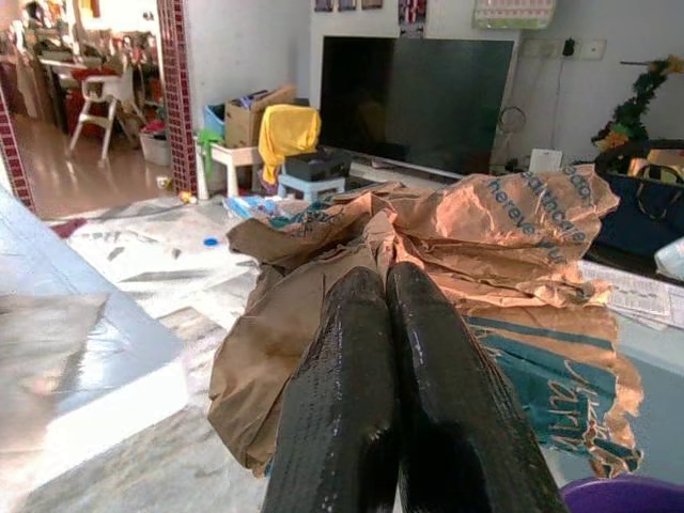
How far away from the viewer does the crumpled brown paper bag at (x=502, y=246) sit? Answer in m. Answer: Its depth is about 0.126 metres.
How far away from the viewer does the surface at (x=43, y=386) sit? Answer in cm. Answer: Maybe 25.6 centimetres.
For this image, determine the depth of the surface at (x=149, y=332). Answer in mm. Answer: About 306 millimetres.
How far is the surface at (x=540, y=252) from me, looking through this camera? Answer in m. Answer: About 0.126 metres.
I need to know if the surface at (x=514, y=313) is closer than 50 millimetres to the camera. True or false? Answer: false
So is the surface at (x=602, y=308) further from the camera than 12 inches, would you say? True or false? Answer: false
